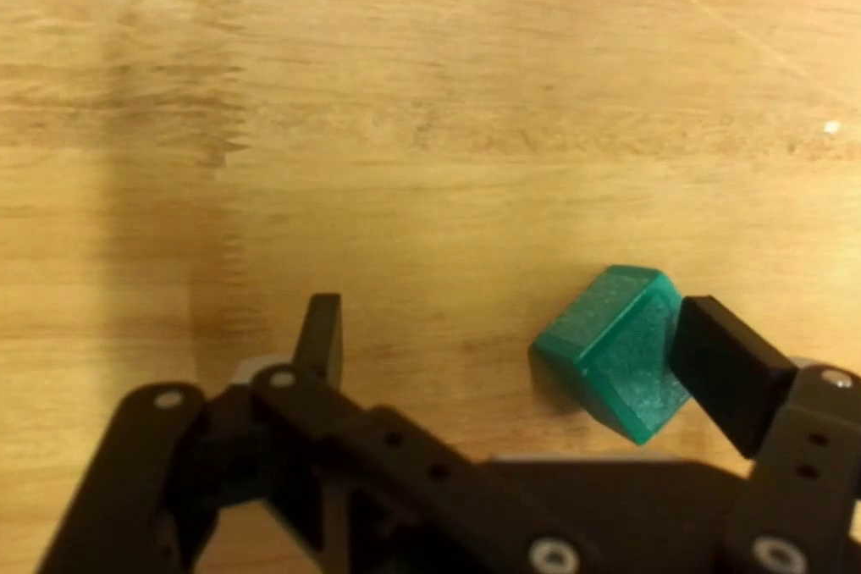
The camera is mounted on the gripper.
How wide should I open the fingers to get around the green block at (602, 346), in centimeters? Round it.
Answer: 4 cm
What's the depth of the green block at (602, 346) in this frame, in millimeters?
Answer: 161 mm
